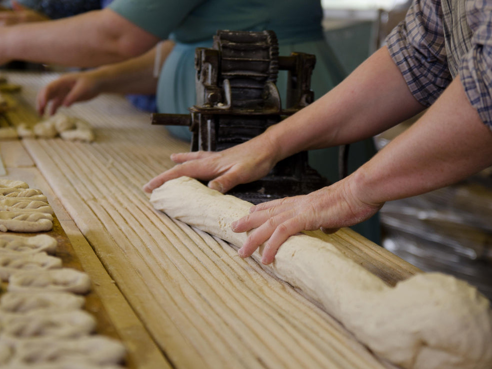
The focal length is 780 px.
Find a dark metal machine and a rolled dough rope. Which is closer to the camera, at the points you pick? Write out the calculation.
Dark metal machine: pixel (249, 105), depth ~ 133.2 cm
Rolled dough rope: pixel (362, 299), depth ~ 85.6 cm
Depths: 85.6 < 133.2
Closer: rolled dough rope
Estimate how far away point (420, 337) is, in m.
0.79
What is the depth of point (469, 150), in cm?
90.4
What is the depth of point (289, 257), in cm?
97.2
